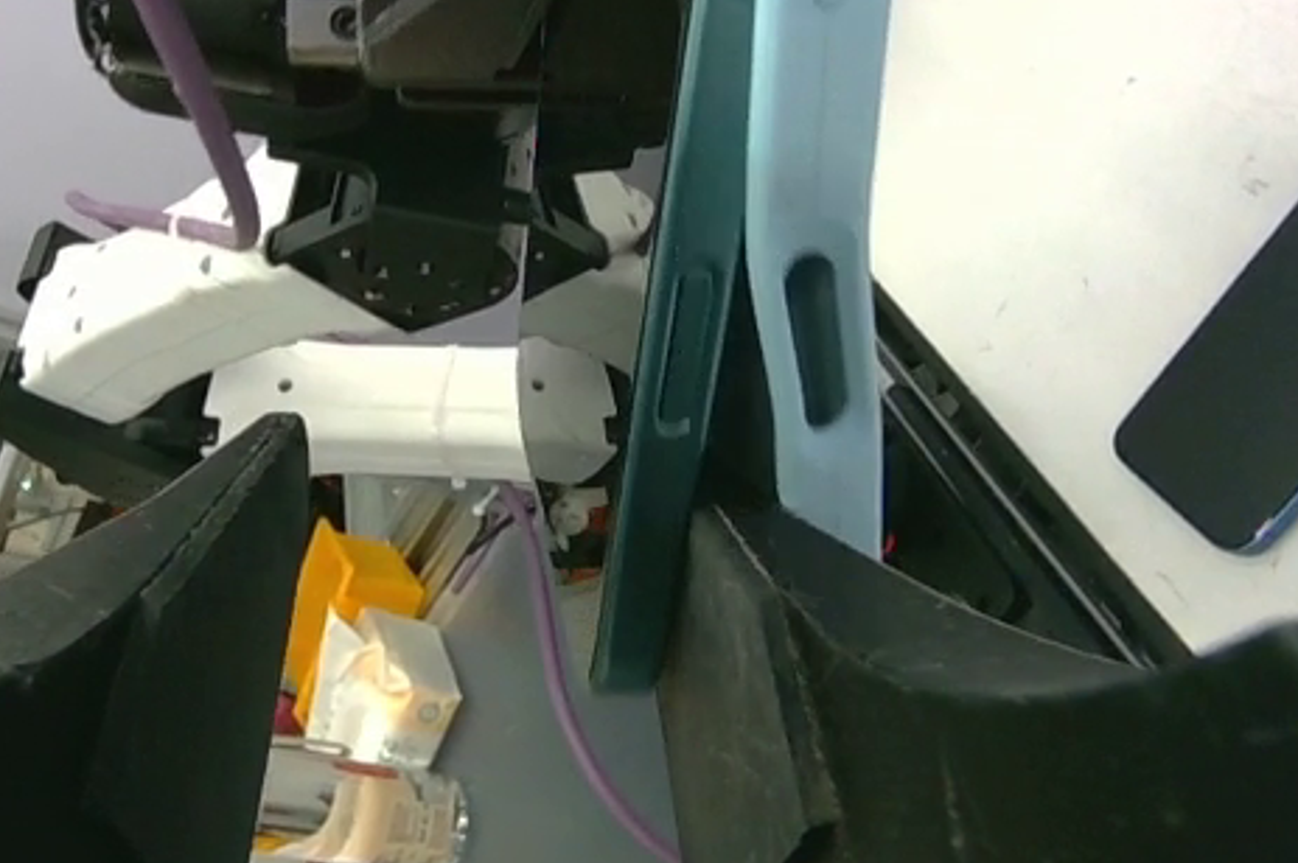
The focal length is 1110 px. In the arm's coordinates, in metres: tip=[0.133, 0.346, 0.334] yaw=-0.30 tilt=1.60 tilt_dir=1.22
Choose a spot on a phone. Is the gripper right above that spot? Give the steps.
Phone: at (1279, 382)
Going straight down, the gripper lands: right of the picture
Error right in the picture: about -0.017 m
Error up in the picture: about 0.150 m
Picture right, in the arm's axes = (cos(yaw), sin(yaw)) = (cos(-0.30), sin(-0.30)) = (0.955, -0.296)
Picture up, in the arm's axes = (-sin(yaw), cos(yaw)) = (0.296, 0.955)
Move = error right * picture right + error up * picture up = -0.017 * (0.955, -0.296) + 0.150 * (0.296, 0.955) = (0.028, 0.148) m
New position = tip + move = (0.133, 0.346) + (0.028, 0.148) = (0.161, 0.494) m
Distance to move = sqrt(0.028^2 + 0.148^2) = 0.151 m
Lined up (within 0.02 m)? 0.151 >= 0.02, so no
